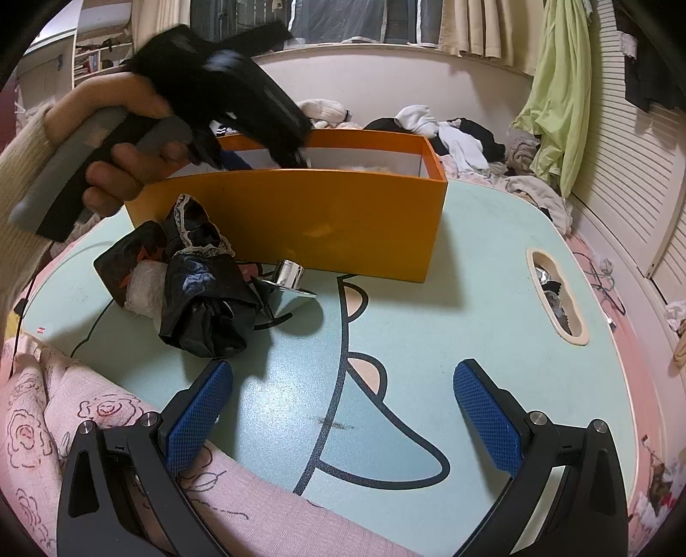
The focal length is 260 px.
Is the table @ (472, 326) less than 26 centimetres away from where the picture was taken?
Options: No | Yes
Yes
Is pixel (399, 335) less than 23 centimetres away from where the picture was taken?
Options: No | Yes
Yes
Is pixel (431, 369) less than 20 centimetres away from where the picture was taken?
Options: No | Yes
Yes
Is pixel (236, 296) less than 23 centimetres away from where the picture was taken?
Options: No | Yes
Yes
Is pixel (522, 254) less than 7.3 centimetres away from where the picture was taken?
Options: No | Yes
No
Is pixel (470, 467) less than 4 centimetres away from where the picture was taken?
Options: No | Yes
No
